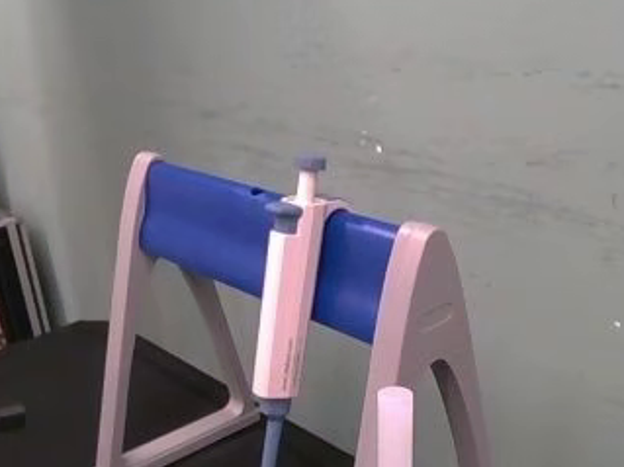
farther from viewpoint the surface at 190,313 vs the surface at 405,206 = the surface at 190,313
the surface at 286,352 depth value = 45.4 centimeters
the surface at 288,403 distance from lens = 46.6 centimeters
